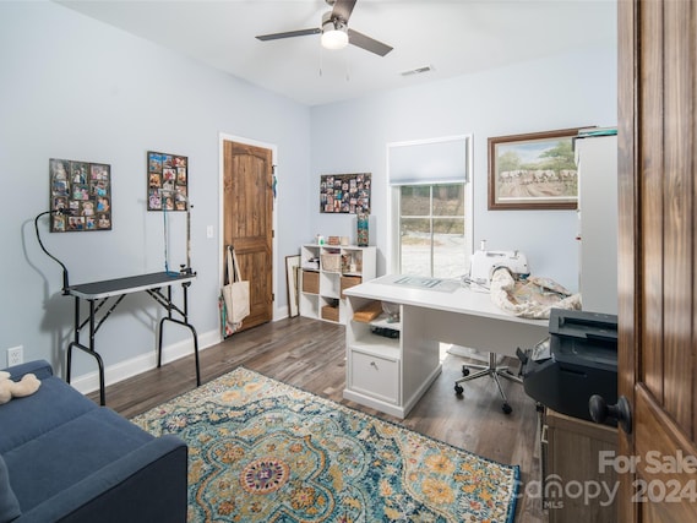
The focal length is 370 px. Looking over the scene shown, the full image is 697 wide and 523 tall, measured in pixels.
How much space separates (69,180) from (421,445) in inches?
118

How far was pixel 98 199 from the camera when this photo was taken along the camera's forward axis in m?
2.76

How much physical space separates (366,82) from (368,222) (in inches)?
61.6

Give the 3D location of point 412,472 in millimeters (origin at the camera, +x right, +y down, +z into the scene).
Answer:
(330, 1101, 1929)

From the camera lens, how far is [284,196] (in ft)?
15.2

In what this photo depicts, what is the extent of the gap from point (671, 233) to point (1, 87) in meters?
3.36

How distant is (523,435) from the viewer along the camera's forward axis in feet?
7.55

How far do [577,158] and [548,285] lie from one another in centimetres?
81

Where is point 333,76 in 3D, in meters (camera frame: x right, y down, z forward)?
(-0.16, -1.97, 3.90)

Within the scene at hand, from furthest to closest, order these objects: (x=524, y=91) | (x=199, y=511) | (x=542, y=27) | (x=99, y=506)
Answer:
(x=524, y=91)
(x=542, y=27)
(x=199, y=511)
(x=99, y=506)

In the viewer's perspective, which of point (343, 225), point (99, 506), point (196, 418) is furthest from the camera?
point (343, 225)

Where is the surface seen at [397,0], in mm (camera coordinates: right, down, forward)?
(334, -1804, 2548)

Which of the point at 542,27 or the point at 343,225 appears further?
the point at 343,225

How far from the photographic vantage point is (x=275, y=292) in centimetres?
458

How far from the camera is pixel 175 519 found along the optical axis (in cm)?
123

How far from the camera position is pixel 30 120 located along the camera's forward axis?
93.8 inches

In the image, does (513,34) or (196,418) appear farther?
(513,34)

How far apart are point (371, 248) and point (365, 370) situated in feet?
6.76

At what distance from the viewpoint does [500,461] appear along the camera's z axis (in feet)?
6.71

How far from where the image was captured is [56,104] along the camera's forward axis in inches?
98.9

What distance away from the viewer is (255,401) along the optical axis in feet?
8.60

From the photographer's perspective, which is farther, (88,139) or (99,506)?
(88,139)

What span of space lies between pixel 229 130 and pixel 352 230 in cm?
186
